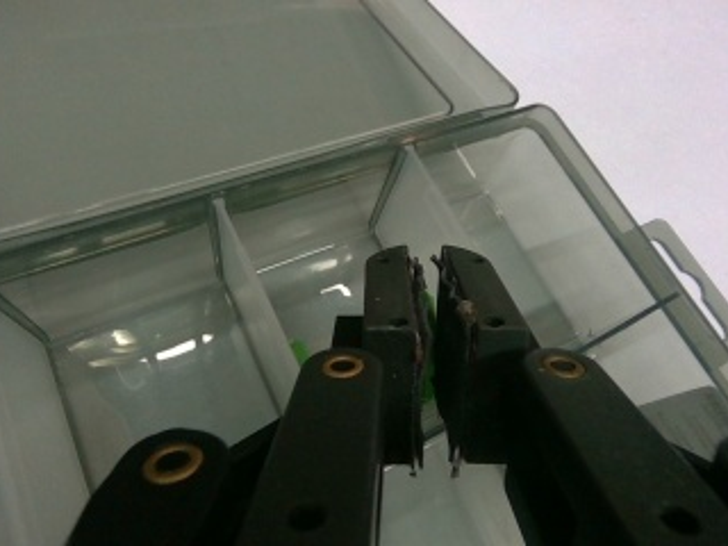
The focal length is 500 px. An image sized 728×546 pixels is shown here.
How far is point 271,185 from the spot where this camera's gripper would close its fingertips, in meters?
0.045

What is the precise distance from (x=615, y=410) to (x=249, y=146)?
0.131 metres

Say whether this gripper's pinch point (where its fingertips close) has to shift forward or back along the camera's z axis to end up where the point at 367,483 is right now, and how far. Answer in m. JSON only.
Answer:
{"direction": "back", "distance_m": 0.061}

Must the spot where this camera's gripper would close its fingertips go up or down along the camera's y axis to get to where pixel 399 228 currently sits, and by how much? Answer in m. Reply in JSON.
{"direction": "up", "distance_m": 0.020}

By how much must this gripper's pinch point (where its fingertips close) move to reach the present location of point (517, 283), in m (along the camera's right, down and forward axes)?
(0.038, -0.004, 0.048)

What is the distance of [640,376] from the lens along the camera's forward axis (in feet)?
0.462

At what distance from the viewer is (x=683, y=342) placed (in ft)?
0.409

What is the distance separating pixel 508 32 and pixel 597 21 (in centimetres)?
5.3

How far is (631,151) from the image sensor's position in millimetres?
200

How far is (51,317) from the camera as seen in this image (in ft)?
0.421

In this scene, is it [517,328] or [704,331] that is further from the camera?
[704,331]

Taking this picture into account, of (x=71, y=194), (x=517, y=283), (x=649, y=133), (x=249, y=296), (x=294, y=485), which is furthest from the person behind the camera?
(x=649, y=133)

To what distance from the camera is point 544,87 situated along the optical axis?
0.671 feet

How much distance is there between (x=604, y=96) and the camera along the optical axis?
0.210 metres

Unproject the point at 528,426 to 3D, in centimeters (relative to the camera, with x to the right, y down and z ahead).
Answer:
(2.3, 2.2, 6.9)

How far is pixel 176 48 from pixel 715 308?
0.185m

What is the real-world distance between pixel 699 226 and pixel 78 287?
21.7 cm

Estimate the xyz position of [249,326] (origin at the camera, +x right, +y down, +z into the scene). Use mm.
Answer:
(-30, 14, 132)

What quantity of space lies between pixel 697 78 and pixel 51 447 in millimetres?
285

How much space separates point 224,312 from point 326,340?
0.029 m

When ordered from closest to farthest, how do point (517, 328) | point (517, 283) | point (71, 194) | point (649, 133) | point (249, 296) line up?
point (517, 328), point (249, 296), point (71, 194), point (517, 283), point (649, 133)

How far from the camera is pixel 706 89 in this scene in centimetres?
22.8

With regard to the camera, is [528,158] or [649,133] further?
[649,133]

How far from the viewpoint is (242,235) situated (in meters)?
0.147

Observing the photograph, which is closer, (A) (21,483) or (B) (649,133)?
(A) (21,483)

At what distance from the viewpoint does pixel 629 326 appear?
133mm

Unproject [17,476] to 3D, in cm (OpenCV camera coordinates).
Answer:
(-5.5, 3.2, 7.9)
